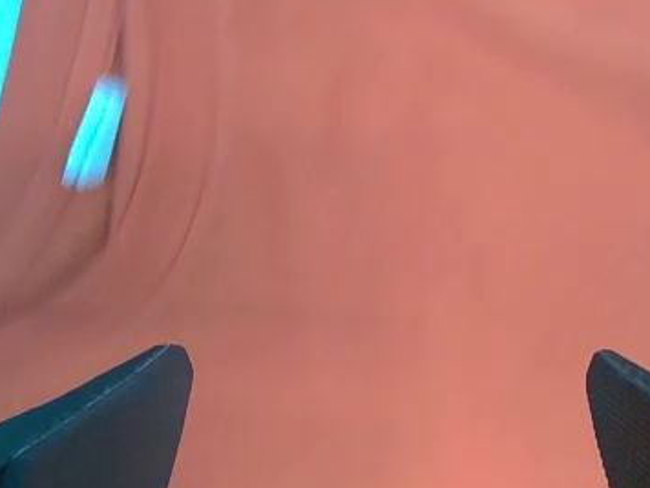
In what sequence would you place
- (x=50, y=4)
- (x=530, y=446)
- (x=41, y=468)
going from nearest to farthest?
(x=41, y=468), (x=50, y=4), (x=530, y=446)

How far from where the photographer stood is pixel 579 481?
27.4 cm

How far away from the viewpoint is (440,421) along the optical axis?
263 mm

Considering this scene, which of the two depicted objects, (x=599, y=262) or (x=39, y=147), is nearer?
(x=39, y=147)

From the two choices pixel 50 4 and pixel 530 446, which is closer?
pixel 50 4

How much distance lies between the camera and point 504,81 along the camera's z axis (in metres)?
0.262

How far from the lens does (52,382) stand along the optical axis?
0.241 meters

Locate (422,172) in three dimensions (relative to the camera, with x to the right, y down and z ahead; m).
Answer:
(0.036, -0.026, 0.258)

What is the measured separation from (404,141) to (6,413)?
0.162 meters

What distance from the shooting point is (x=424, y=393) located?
262 mm

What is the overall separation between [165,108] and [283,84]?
0.040 meters

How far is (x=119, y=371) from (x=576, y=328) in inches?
7.68

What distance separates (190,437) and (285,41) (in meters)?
0.140

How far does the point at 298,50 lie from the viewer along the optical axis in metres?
0.249

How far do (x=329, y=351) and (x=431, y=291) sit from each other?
1.70 inches

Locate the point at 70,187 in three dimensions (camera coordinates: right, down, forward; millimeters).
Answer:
(-82, -18, 240)

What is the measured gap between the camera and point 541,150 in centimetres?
26.5

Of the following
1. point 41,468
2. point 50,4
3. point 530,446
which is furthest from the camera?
point 530,446

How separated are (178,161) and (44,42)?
0.054 metres

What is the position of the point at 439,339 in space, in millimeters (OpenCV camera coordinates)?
(42, 35, 262)

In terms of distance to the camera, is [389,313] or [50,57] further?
[389,313]

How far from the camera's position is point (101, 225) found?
0.242 meters

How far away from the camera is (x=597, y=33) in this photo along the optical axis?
266mm
